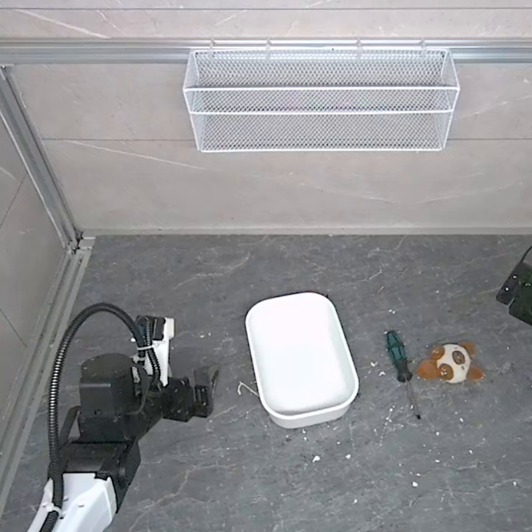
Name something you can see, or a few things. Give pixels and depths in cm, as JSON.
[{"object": "white plastic bin", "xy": [305, 369], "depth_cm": 101.3}, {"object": "white wire mesh basket", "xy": [232, 105], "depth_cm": 90.0}]
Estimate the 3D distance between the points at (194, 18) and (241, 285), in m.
0.494
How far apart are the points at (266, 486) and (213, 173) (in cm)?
62.0
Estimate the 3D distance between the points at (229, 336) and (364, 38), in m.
0.577
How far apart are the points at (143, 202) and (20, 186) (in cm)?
23.6
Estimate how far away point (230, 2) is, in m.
0.884
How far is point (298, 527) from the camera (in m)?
0.840
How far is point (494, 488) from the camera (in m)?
0.878
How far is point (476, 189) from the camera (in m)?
1.173
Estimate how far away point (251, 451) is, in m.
0.917
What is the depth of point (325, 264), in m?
1.177
